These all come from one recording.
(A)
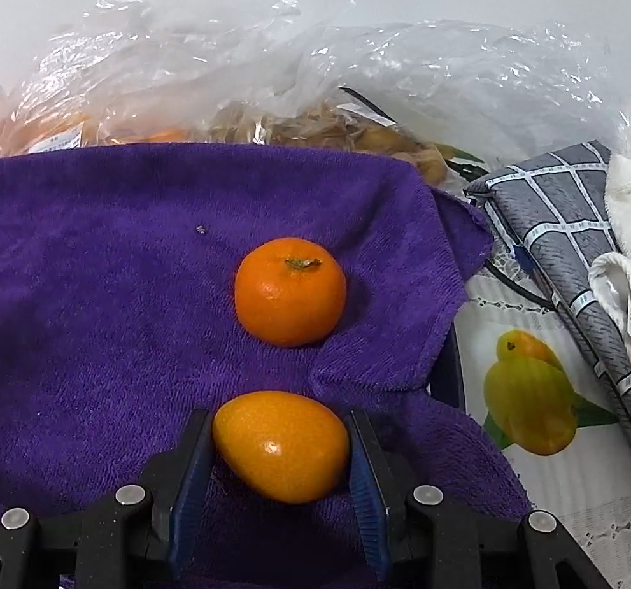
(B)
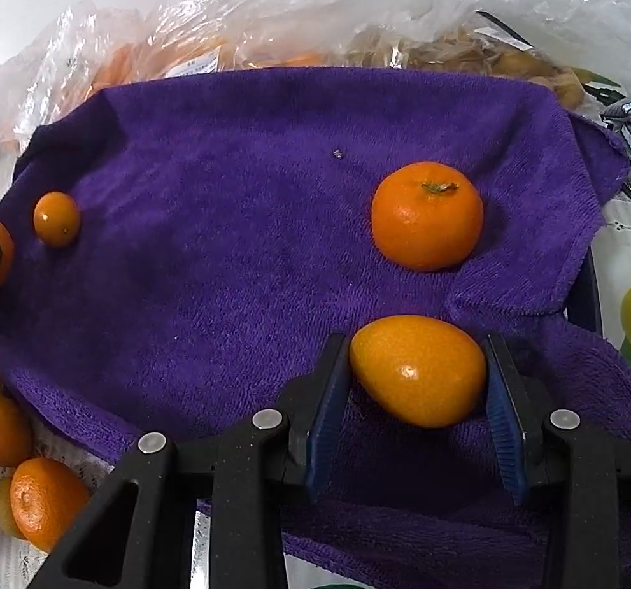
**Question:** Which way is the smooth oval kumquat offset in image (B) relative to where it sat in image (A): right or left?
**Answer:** right

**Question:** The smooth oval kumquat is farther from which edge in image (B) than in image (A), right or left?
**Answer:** left

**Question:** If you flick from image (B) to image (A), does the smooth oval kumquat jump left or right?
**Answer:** left

